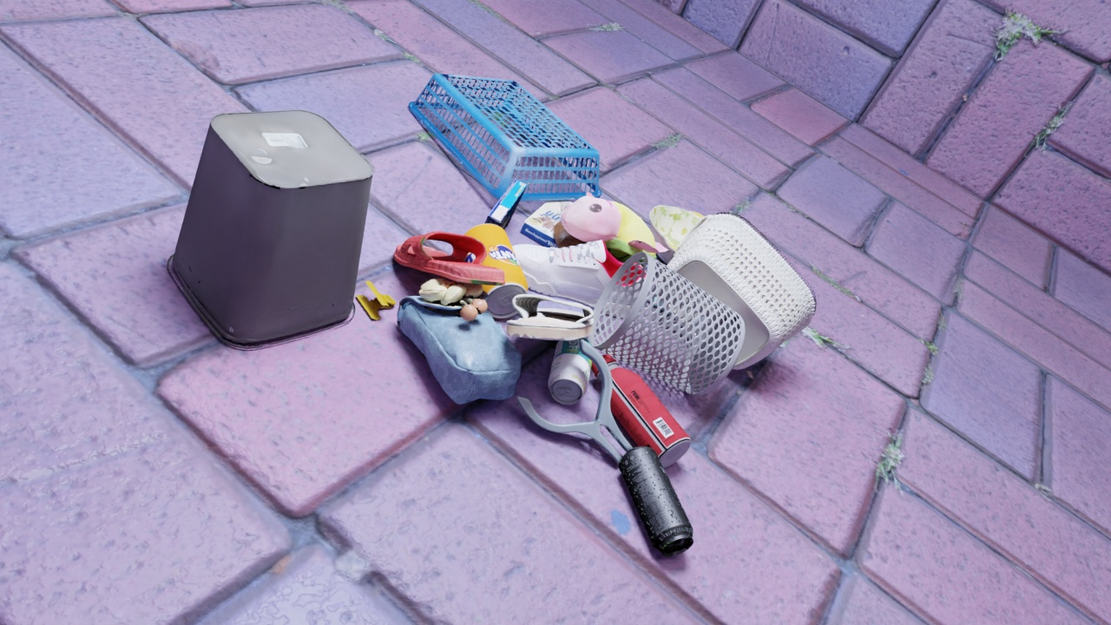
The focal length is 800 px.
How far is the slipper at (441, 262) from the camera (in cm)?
112.1
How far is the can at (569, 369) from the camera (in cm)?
111.4
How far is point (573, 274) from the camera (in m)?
1.24
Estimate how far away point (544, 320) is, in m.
1.06
